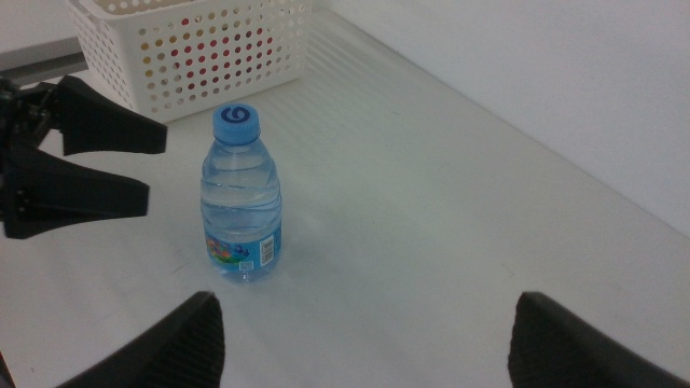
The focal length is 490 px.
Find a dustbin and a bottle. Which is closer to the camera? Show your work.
Dustbin: at (194, 54), depth ≈ 55.1 cm
Bottle: at (243, 205), depth ≈ 36.5 cm
Depths: 36.5 < 55.1
Answer: bottle
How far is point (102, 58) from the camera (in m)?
0.55
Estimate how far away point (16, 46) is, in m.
0.66
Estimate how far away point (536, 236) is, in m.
0.53
